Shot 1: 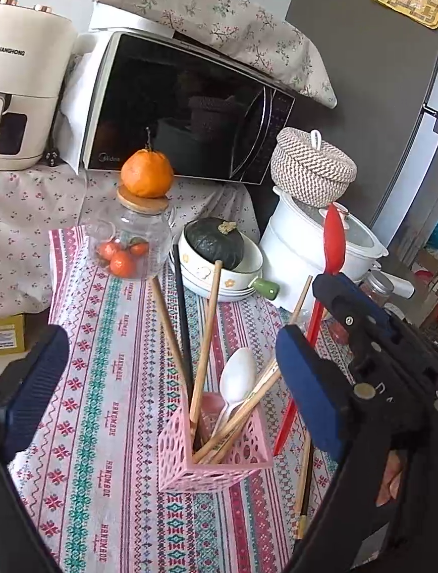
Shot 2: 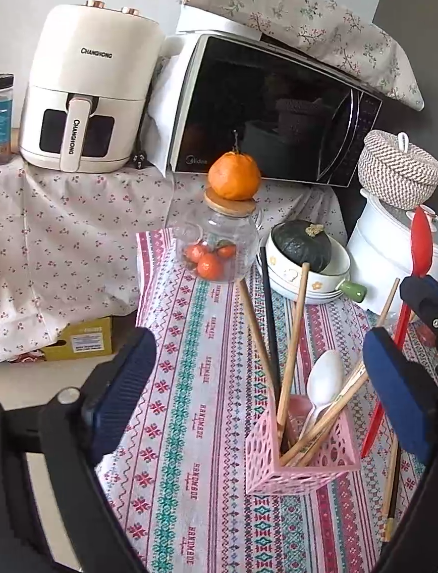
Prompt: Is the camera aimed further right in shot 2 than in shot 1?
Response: No.

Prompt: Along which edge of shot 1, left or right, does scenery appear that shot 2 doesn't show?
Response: Right.

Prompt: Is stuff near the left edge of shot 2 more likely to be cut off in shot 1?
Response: Yes.

